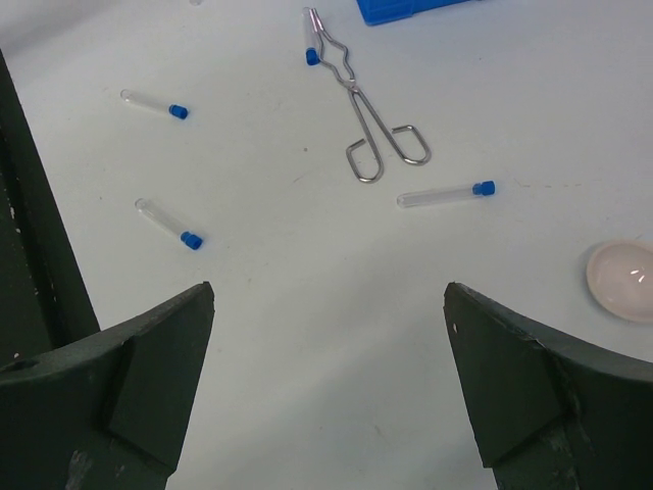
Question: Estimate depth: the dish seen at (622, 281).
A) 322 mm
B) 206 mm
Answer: A

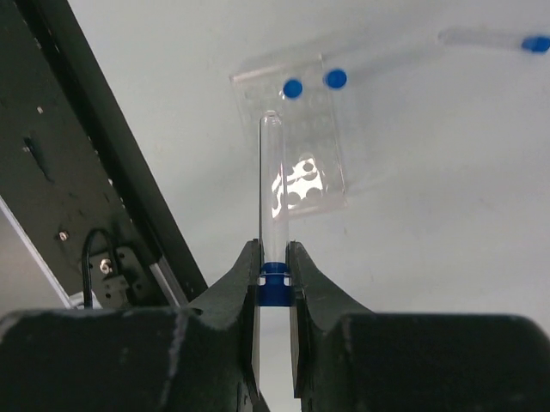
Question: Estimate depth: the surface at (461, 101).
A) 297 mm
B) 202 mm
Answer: A

